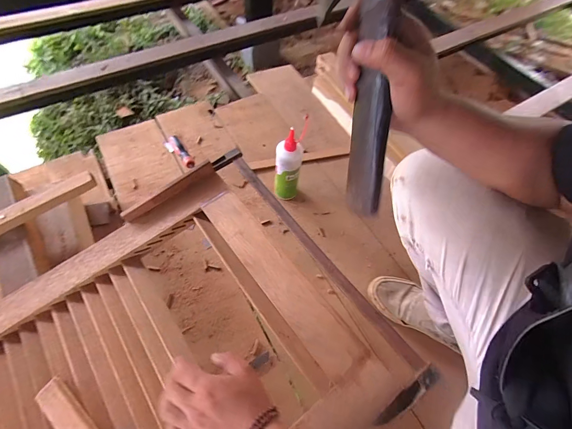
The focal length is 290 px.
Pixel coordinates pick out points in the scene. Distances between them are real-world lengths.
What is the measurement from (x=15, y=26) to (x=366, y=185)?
73.64 inches

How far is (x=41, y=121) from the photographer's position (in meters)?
2.037

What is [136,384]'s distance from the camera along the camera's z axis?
426 millimetres

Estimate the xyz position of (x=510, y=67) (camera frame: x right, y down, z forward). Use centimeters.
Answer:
(132.5, -86.8, 171.3)

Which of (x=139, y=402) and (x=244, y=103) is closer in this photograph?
(x=139, y=402)

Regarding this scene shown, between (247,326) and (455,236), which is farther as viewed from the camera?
(247,326)

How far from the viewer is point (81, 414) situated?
1.312 feet

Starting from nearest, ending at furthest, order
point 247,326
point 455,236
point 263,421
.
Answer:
point 263,421 → point 455,236 → point 247,326

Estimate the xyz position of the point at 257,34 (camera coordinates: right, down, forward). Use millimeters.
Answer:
(-142, -895, 1443)

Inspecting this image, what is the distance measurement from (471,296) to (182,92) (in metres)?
2.683

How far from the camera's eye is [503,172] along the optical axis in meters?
0.344

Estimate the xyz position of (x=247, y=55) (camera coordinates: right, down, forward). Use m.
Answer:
(-0.319, -1.316, 2.409)

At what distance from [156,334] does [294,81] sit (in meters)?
0.966

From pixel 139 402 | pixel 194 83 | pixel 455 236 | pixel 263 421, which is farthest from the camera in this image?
pixel 194 83

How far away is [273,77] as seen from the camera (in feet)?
3.639

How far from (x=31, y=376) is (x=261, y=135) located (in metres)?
0.798

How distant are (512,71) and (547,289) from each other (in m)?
2.070

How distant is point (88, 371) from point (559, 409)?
1.817ft

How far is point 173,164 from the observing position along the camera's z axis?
0.895m

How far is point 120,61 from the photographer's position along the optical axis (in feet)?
3.977

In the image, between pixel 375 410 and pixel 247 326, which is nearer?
pixel 375 410

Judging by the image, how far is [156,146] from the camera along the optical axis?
923 millimetres

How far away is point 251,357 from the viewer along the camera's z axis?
63.5 centimetres
